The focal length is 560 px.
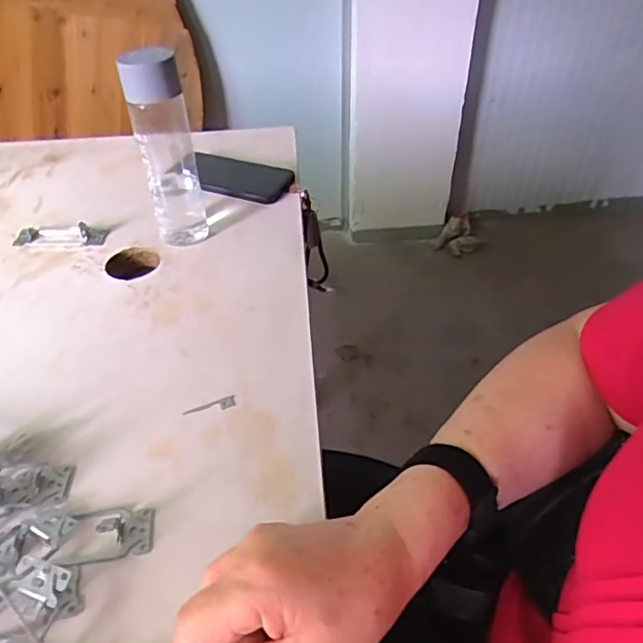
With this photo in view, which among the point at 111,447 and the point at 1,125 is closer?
the point at 111,447

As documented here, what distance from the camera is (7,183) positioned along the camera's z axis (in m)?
0.744

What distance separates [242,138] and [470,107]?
93.8 cm

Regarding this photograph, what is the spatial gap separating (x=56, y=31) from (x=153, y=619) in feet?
4.479

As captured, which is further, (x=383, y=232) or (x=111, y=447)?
(x=383, y=232)

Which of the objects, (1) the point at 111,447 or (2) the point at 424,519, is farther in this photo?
(1) the point at 111,447

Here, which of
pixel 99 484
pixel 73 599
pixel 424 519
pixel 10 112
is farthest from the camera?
pixel 10 112

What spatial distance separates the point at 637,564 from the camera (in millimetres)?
235

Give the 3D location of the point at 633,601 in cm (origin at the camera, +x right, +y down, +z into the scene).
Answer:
(13.0, 11.6, 23.2)

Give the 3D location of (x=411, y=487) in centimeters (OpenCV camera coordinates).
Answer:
(5.4, 9.9, 33.4)

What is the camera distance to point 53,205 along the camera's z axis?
725 mm

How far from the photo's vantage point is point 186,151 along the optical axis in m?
0.612

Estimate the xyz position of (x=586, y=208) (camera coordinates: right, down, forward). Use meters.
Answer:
(0.853, -0.365, 1.801)

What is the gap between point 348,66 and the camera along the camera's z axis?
1538 mm

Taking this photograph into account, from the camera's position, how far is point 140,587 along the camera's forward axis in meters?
0.361

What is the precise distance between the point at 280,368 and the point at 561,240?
60.02 inches

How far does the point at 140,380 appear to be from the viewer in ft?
1.601

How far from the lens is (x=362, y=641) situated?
0.280 metres

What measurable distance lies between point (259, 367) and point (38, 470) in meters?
0.191

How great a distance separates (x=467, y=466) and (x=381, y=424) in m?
0.994

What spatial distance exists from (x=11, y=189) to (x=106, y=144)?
15.0cm

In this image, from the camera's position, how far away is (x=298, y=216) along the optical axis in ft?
2.254

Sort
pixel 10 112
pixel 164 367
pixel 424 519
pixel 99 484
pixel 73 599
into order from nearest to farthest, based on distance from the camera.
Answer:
pixel 424 519, pixel 73 599, pixel 99 484, pixel 164 367, pixel 10 112
